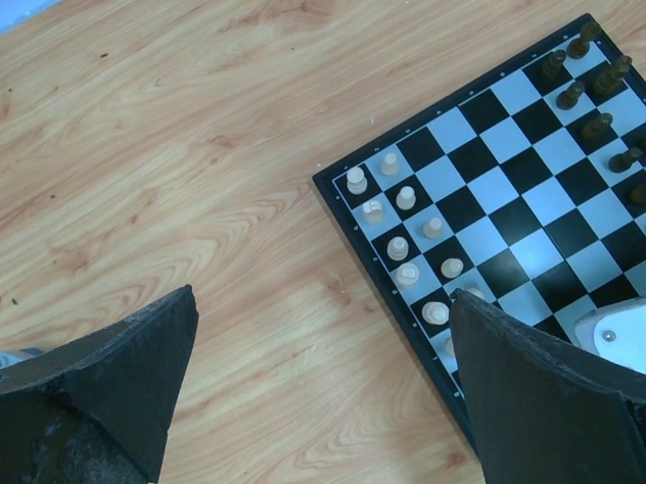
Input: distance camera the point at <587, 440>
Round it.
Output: approx. 7 centimetres
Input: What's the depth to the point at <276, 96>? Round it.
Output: approx. 43 centimetres
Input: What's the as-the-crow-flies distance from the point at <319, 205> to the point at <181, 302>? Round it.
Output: approx. 28 centimetres
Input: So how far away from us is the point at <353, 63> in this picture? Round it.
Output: approx. 42 centimetres
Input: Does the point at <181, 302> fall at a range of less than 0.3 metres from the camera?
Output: yes
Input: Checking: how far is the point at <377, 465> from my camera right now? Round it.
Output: approx. 37 centimetres
